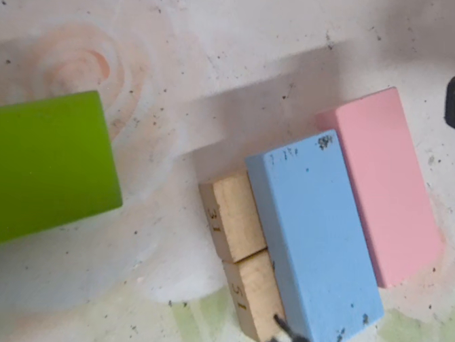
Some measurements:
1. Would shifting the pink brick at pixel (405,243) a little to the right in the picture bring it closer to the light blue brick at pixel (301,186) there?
no
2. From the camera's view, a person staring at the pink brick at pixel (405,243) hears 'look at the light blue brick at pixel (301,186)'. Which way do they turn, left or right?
left
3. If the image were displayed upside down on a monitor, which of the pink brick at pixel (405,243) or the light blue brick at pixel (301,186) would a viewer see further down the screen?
the light blue brick
